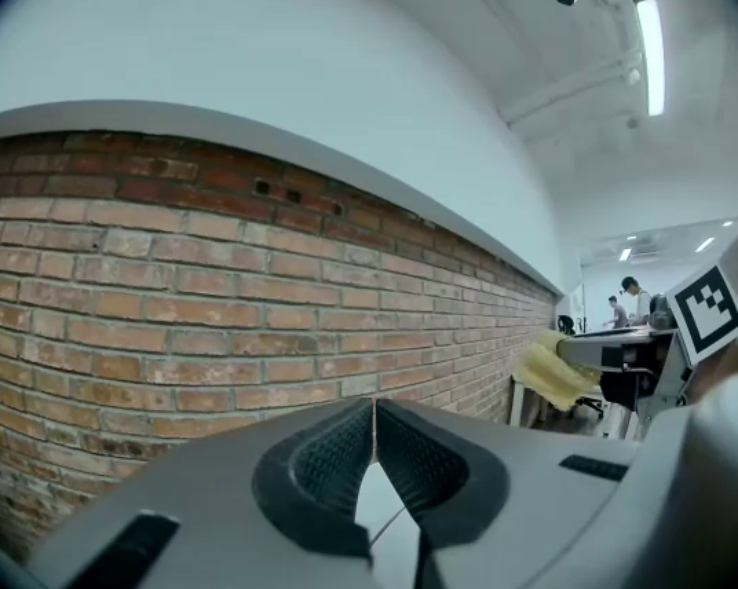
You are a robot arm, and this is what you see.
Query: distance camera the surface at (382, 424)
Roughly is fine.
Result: 0.10 metres
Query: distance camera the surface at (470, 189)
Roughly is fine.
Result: 0.69 metres
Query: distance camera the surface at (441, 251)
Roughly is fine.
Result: 0.76 metres
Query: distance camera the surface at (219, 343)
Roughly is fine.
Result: 0.35 metres
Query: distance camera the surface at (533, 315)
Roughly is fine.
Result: 1.48 metres
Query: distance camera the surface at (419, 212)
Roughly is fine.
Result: 0.62 metres
